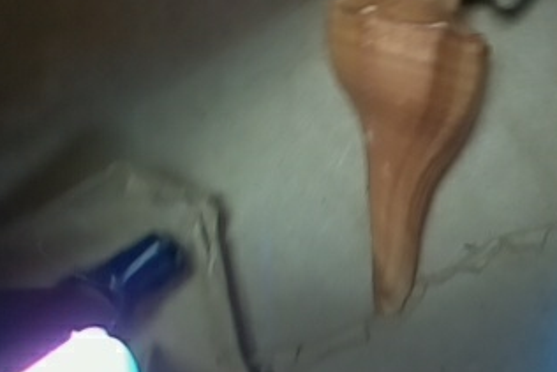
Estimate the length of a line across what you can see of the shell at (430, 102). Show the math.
True size ≈ 2.6 cm
Edges: (358, 116), (486, 92)
Size in pixels = sqrt((486 - 358)^2 + (116 - 92)^2) = 130 px
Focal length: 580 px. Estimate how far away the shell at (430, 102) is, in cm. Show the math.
Distance from the camera = focal length * true size / size in pixels = 580 * 2.6 / 130 = 11.6 cm
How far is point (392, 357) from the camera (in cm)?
12.0
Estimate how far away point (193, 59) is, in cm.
13.0
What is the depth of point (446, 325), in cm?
11.9
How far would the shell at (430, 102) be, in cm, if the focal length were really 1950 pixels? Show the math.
Distance from the camera = focal length * true size / size in pixels = 1950 * 2.6 / 130 = 39.0 cm
